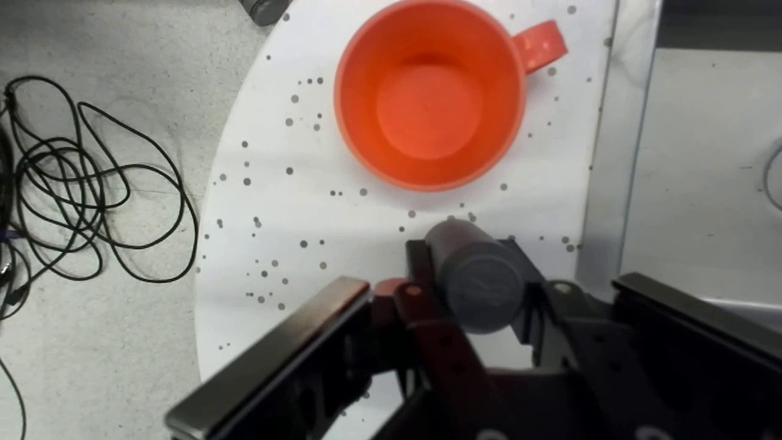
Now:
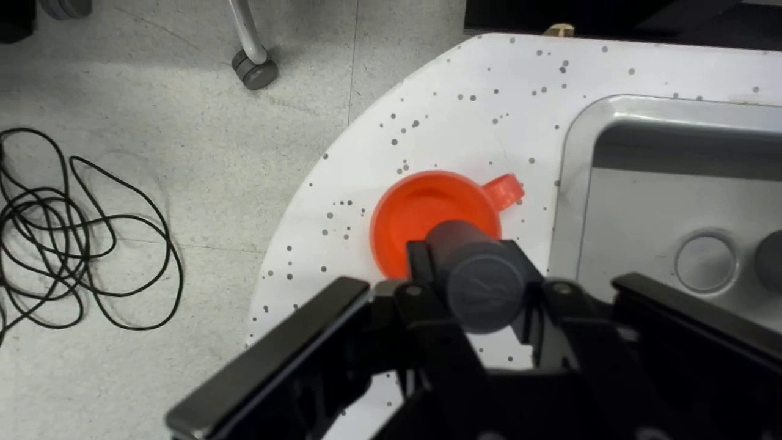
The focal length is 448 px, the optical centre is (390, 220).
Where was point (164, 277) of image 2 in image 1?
[179, 229]
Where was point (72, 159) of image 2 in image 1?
[81, 106]
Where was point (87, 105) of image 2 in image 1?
[93, 49]
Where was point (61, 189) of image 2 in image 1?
[74, 139]
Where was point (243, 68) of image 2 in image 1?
[250, 1]
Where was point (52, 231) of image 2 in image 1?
[68, 182]
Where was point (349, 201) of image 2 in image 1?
[319, 79]
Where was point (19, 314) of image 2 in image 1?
[42, 266]
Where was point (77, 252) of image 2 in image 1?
[93, 202]
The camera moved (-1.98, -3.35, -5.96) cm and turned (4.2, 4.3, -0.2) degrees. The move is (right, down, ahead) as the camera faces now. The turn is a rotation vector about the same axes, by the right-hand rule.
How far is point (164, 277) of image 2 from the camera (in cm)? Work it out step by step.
Match in image 1: (179, 229)
Lens distortion: small
Without the rotation = (179, 229) rotated by (-4.2, -4.3, 0.2) degrees = (135, 262)
Parallax in x = 135 − 164 = -29 px
Pixels from centre = 135 − 390 = -255 px
Depth = (focal length × move right − pixels from centre × move ahead) / parallax = (448 × (-1.98) − (-255) × (-5.96)) / (-29) = (-887.04 − 1519.8) / (-29) = -2406.84 / (-29) = 83.0 cm
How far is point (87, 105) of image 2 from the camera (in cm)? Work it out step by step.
Match in image 1: (93, 49)
Lens distortion: small
Without the rotation = (93, 49) rotated by (-4.2, -4.3, 0.2) degrees = (51, 76)
Parallax in x = 51 − 87 = -36 px
Pixels from centre = 51 − 390 = -339 px
Depth = (focal length × move right − pixels from centre × move ahead) / parallax = (448 × (-1.98) − (-339) × (-5.96)) / (-36) = (-887.04 − 2020.44) / (-36) = -2907.48 / (-36) = 80.8 cm
